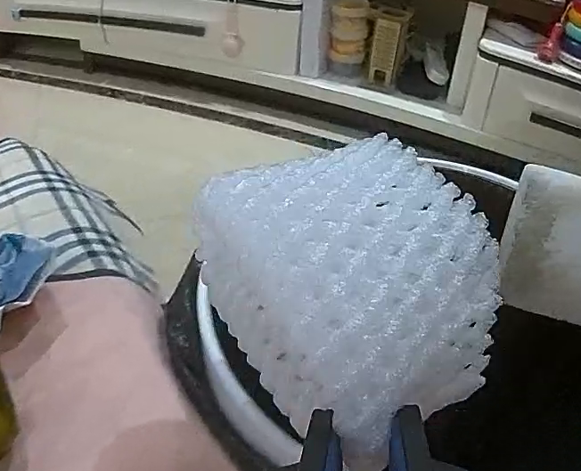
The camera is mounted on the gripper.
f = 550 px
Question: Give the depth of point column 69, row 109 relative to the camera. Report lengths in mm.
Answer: It's roughly 1355 millimetres from the lens.

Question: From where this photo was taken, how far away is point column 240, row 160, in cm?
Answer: It's about 118.9 centimetres away.

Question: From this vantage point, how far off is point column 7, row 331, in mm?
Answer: Depth: 219 millimetres.

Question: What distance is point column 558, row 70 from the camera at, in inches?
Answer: About 38.3 inches.

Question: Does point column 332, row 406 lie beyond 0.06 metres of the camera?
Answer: yes

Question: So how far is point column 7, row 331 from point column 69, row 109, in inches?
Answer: Close to 50.5 inches.

